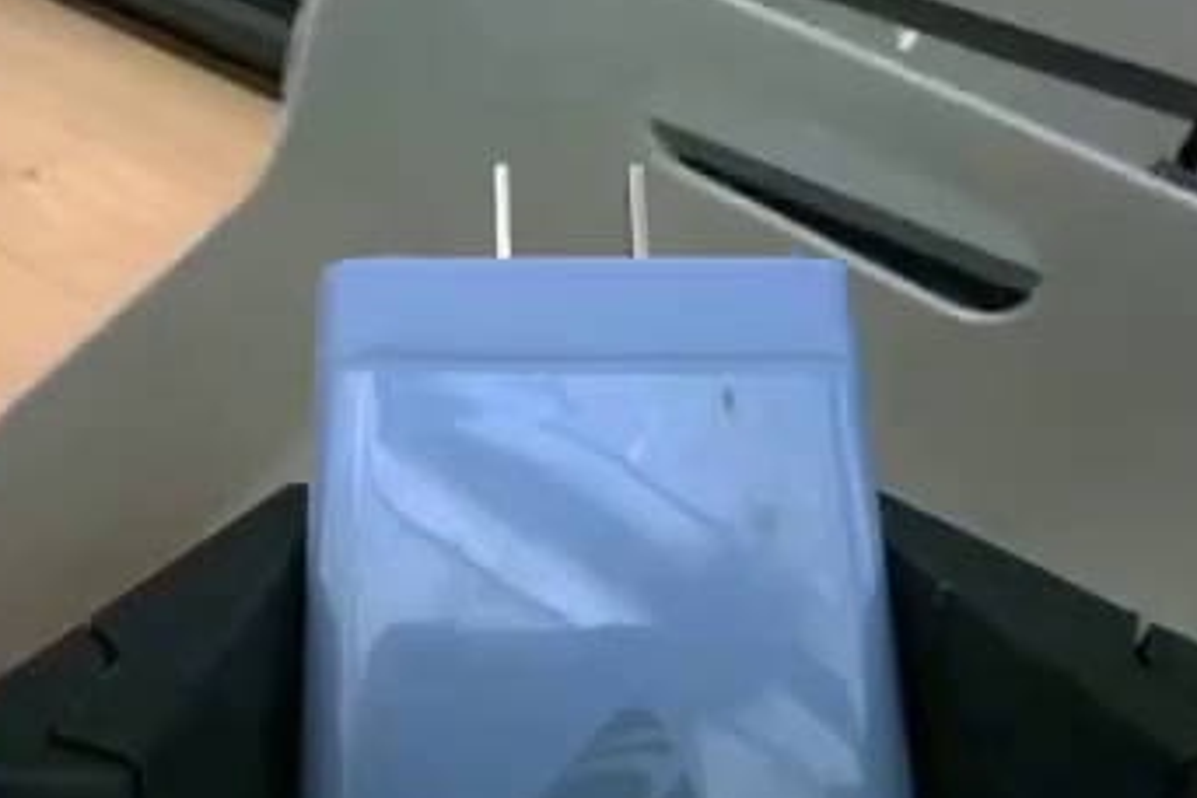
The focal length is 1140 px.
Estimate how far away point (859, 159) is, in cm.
14.7
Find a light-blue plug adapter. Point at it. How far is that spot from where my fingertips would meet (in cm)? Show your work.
Where the fingertips would meet: pixel (568, 526), depth ≈ 10.9 cm
Light-blue plug adapter: pixel (593, 579), depth ≈ 8.4 cm
Ahead = object depth - fingertip depth = 8.4 - 10.9 = -2.5 cm
Right of the fingertips ≈ -0.1 cm
Down from the fingertips ≈ 0.0 cm
Distance = √(ahead² + right² + down²) = √((-2.5)² + (-0.1)² + 0.0²) = 2.5 cm
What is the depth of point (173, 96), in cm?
26.1
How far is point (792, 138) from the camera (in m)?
0.151
